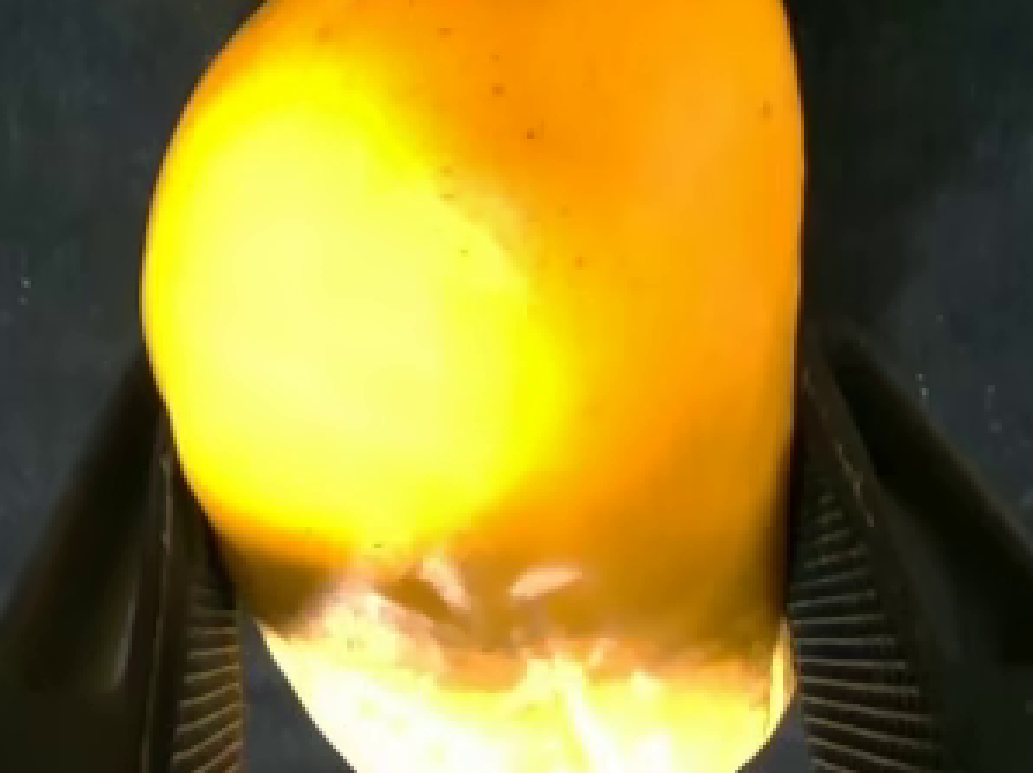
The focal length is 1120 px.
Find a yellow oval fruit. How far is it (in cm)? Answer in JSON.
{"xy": [473, 230], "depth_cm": 7.1}
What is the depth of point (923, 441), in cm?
9.1
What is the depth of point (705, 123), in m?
0.073
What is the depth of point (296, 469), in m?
0.084
